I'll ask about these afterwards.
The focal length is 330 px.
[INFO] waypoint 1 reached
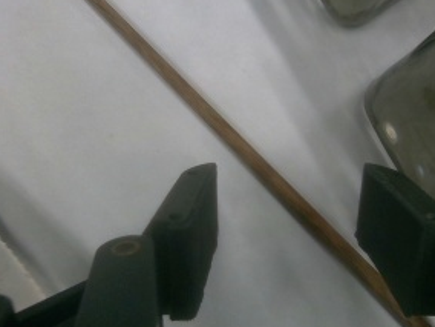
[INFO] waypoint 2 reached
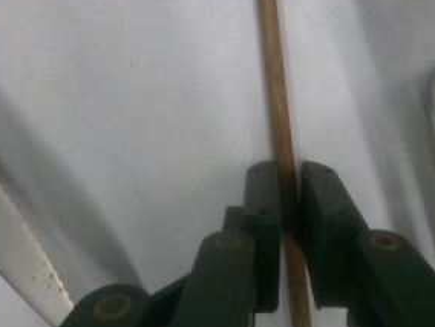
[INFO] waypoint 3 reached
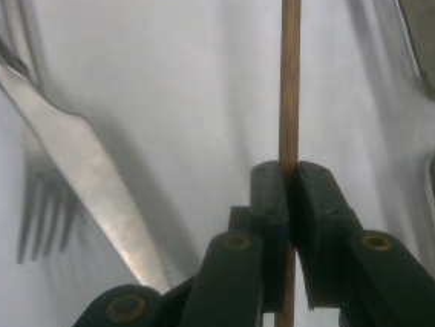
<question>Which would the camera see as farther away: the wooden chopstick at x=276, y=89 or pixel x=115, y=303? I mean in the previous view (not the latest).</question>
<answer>the wooden chopstick at x=276, y=89</answer>
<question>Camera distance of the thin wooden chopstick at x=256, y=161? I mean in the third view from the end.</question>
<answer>~124 mm</answer>
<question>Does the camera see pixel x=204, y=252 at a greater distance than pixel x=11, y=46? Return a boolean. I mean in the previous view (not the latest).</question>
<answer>false</answer>
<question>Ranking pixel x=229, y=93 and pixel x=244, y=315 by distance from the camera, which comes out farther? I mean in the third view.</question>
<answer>pixel x=229, y=93</answer>
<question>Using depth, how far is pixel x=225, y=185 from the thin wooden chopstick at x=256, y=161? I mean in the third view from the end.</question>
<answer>~14 mm</answer>
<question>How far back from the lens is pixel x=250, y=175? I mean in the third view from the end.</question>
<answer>~125 mm</answer>
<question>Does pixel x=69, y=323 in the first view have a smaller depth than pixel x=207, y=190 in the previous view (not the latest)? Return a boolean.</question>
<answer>true</answer>
